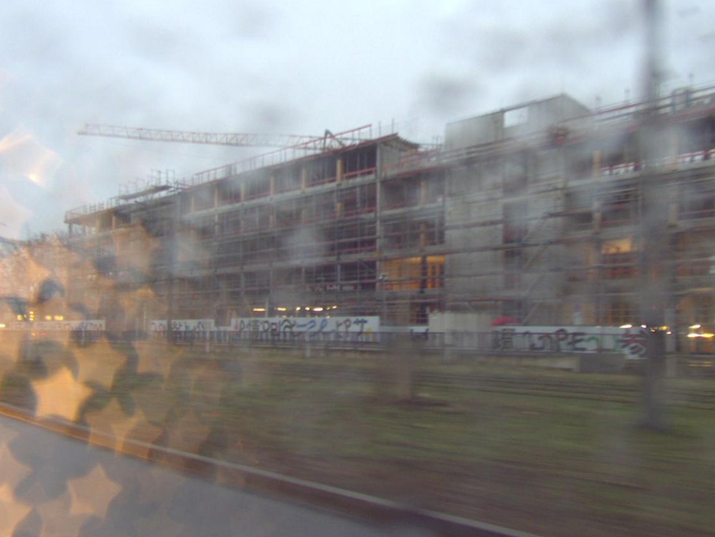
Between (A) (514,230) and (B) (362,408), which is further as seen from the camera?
(A) (514,230)

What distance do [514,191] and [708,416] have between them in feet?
153

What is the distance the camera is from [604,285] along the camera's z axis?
45.5 m

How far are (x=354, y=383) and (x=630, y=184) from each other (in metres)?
34.1

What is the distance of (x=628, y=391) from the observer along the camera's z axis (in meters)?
16.1

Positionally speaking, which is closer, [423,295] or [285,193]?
[423,295]

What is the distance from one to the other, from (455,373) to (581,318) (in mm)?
21475

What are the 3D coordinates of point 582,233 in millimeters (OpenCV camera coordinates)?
(16881, -2534, 47301)

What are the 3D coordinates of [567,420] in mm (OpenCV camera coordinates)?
(3558, 2480, 10525)

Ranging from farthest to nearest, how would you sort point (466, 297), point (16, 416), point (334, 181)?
1. point (334, 181)
2. point (466, 297)
3. point (16, 416)

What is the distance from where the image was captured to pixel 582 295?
1774 inches

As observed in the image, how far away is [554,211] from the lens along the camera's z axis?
49.2 metres

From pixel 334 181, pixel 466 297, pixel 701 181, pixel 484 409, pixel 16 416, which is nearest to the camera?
pixel 16 416

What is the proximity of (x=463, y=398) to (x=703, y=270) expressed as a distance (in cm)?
3941

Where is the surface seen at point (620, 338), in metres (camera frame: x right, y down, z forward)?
(17.07, 4.35, 40.50)

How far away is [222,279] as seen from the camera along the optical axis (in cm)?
8042

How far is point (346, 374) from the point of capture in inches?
903

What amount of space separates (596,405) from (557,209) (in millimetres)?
38068

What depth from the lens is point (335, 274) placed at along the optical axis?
206ft

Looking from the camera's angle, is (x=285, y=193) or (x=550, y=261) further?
(x=285, y=193)

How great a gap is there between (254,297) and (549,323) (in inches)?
1411

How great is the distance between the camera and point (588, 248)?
169ft

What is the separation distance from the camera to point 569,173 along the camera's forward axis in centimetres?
4870
